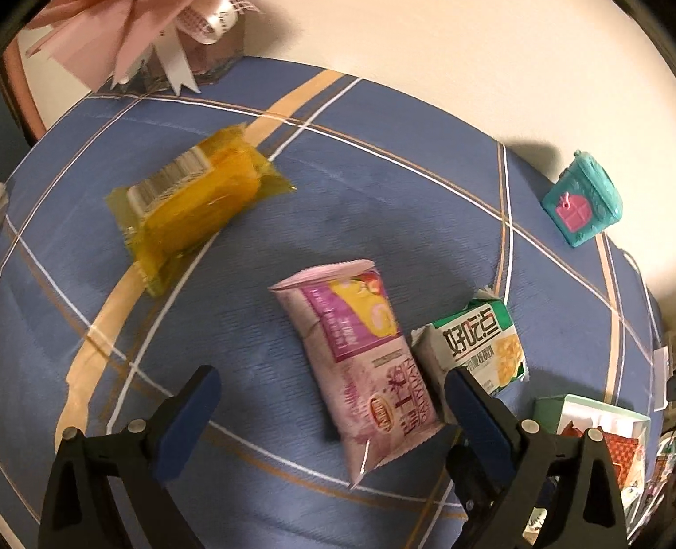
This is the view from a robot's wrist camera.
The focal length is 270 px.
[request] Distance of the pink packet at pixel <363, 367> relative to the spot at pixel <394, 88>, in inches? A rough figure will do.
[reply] 13 inches
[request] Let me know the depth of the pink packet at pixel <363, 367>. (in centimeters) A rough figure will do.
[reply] 11 centimeters
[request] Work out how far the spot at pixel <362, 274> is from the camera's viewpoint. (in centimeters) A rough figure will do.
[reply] 14 centimeters
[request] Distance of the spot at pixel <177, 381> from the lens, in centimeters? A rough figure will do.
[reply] 12 centimeters
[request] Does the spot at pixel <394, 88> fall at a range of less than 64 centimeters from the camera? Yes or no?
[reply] yes
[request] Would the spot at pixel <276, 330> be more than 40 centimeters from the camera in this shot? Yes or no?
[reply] no
